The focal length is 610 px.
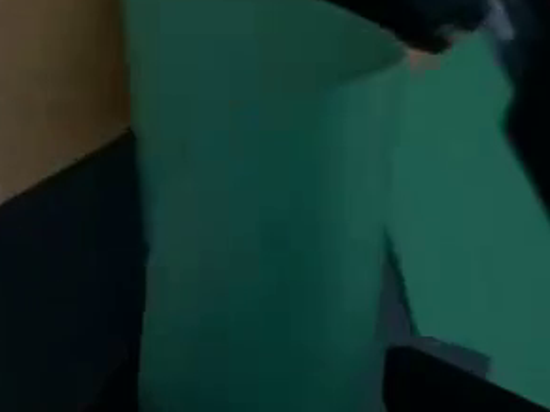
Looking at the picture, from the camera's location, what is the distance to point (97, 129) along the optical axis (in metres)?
0.175

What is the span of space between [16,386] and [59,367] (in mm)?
13

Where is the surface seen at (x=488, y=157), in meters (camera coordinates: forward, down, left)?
(0.338, -0.024, -0.110)

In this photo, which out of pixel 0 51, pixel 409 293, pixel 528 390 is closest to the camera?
pixel 0 51

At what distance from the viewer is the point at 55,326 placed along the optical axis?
0.535ft

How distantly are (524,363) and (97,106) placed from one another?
30.6 cm

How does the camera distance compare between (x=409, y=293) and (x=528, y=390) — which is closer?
(x=409, y=293)

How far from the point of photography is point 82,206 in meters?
0.171

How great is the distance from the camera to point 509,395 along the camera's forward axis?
0.275 feet

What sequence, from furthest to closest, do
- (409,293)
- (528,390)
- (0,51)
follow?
(528,390), (409,293), (0,51)

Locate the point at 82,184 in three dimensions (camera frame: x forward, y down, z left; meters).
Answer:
(0.171, -0.006, 0.055)

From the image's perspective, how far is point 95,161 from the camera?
17.5cm

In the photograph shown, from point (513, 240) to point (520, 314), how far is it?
4.5 centimetres

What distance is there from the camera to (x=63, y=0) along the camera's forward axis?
6.64 inches

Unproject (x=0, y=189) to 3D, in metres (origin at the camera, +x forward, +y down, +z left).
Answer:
(0.153, -0.004, 0.071)

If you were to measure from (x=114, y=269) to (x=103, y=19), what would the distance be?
0.073m

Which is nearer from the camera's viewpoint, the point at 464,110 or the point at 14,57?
the point at 14,57

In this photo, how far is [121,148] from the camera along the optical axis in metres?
0.181

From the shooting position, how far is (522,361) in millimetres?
372

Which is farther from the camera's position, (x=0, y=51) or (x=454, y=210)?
(x=454, y=210)

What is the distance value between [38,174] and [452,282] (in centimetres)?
21.7

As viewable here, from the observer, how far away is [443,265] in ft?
0.999
